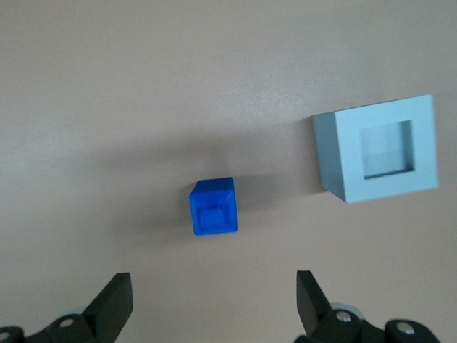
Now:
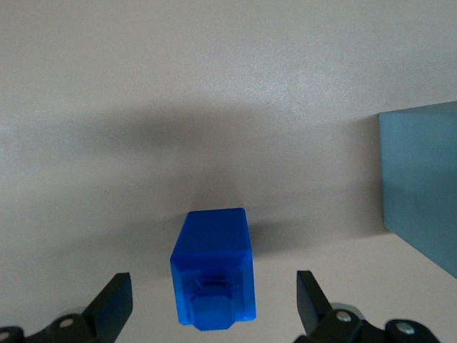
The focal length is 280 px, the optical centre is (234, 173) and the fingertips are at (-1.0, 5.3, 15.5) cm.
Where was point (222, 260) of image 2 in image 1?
[217, 195]
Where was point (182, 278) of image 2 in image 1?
[195, 205]
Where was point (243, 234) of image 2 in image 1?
[230, 185]
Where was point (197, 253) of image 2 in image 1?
[203, 193]
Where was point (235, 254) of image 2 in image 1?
[224, 192]
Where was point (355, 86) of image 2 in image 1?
[296, 100]
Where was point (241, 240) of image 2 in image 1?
[228, 186]
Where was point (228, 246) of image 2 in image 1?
[220, 189]
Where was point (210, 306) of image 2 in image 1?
[211, 217]
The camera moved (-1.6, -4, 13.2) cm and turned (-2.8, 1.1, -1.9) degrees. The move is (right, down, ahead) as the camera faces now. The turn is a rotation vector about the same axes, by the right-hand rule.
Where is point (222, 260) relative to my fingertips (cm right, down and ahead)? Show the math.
In image 1: (217, 195)
Lens distortion: small
Corrected for the turn = (217, 195) rotated by (2.8, -1.1, 1.9) degrees = (211, 181)
Shift in y = 181 - 260 = -79 px
Pixels from centre = 181 - 173 = 8 px
Depth = (focal length * move down - pixels from centre * move ahead) / shift = (280 * (-4) - 8 * 13.2) / (-79) = (-1120 - 105.6) / (-79) = -1225.6 / (-79) = 15.5 cm
Right of the camera = (x - centre x) * depth / focal length = (222 - 234) * 15.5 / 280 = -0.7 cm
Down from the camera = (y - centre y) * depth / focal length = (260 - 173) * 15.5 / 280 = 4.8 cm
Offset = (right, down, depth) - fingertips = (-0.7, 4.8, 15.5) - (-1.0, 5.3, 15.5) = (0.3, -0.5, 0.0) cm
Would the fingertips close on that exact spot? yes
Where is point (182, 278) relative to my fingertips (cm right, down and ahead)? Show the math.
In image 1: (195, 205)
Lens distortion: small
Corrected for the turn = (195, 205) rotated by (2.8, -1.1, 1.9) degrees = (189, 190)
Shift in y = 190 - 278 = -88 px
Pixels from centre = 190 - 173 = 17 px
Depth = (focal length * move down - pixels from centre * move ahead) / shift = (280 * (-4) - 17 * 13.2) / (-88) = (-1120 - 224.4) / (-88) = -1344.4 / (-88) = 15.3 cm
Right of the camera = (x - centre x) * depth / focal length = (182 - 234) * 15.3 / 280 = -2.8 cm
Down from the camera = (y - centre y) * depth / focal length = (278 - 173) * 15.3 / 280 = 5.7 cm
Offset = (right, down, depth) - fingertips = (-2.8, 5.7, 15.3) - (-1.0, 5.3, 15.5) = (-1.8, 0.4, -0.2) cm
Would the fingertips close on that exact spot? yes
